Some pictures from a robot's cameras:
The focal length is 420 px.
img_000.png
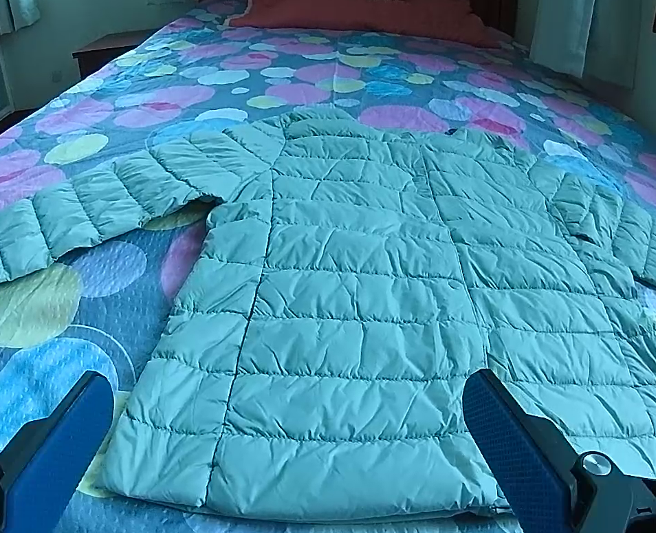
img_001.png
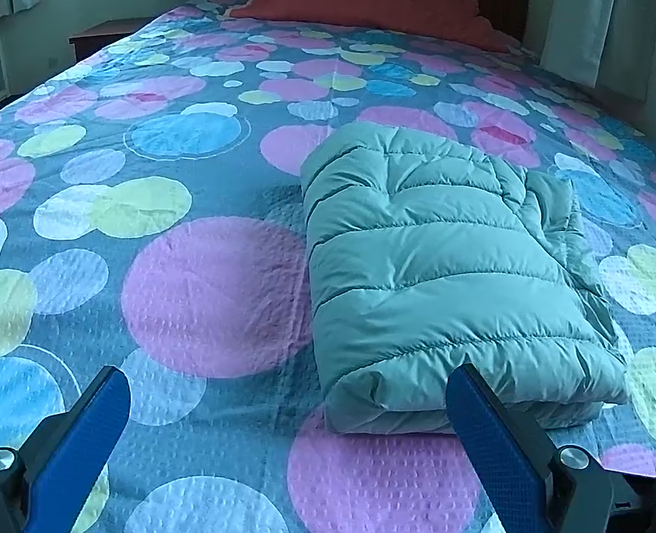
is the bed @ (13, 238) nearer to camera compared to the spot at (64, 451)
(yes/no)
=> No
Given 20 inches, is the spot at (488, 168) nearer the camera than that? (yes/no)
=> Yes
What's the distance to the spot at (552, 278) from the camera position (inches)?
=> 10.5 inches
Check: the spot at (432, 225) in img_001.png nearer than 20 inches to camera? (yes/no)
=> Yes
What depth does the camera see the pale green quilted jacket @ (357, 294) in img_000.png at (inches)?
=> 13.1 inches
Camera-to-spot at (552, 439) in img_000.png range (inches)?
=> 2.9 inches
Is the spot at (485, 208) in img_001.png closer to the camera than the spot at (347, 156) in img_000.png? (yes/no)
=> Yes
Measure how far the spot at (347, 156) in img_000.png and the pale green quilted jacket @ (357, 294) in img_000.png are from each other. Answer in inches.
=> 9.2 inches
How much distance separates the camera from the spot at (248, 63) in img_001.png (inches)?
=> 31.1 inches
